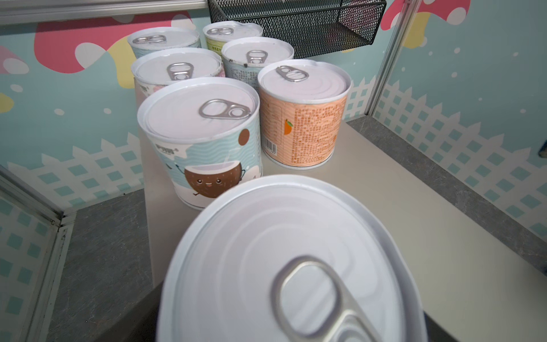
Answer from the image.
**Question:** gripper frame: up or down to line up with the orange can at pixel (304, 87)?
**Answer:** up

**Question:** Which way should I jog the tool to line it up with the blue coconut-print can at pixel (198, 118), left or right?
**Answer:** left

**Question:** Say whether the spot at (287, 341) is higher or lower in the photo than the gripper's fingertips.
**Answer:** lower

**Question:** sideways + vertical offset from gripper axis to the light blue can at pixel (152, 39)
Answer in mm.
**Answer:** left by 136 mm; up by 109 mm

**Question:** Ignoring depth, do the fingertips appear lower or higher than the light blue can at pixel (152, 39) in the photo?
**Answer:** lower

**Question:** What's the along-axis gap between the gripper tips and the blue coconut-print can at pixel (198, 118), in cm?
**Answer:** 5.6 cm

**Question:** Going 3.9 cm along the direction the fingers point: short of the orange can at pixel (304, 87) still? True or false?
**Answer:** true

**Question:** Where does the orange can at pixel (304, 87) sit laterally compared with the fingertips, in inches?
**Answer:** right by 0.9 in

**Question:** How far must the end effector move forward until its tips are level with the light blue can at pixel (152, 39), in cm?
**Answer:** 18.9 cm

